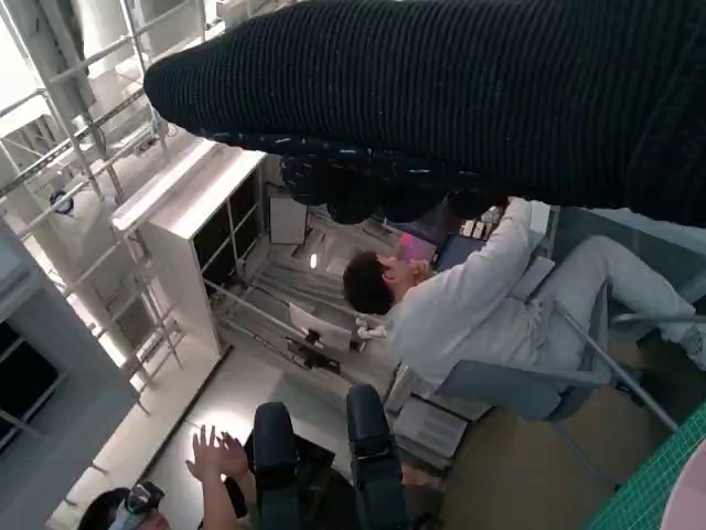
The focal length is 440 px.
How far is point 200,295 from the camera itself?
12.072ft

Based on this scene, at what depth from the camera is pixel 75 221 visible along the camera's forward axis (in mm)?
2603

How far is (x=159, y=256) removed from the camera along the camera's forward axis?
11.251ft

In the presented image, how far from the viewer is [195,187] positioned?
3.34m

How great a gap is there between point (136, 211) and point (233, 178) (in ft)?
3.03

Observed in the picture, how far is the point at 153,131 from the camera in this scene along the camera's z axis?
2.81 m

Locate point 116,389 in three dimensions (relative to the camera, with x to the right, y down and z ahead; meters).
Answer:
(-1.696, 0.906, 3.181)

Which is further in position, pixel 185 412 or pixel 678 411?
pixel 185 412

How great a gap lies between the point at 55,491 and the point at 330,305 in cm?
299.3

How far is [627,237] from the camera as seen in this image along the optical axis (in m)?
1.54

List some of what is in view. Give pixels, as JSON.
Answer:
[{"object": "glove", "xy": [463, 99]}]

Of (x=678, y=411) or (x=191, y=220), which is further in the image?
(x=191, y=220)

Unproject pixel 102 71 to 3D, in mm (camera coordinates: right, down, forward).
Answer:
(-1488, -1143, 2628)

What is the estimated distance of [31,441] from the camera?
2915 millimetres

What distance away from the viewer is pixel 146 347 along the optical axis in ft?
13.34

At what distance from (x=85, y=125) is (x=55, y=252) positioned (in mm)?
756

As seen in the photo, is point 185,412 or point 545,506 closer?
point 545,506

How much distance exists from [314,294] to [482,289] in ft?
13.22
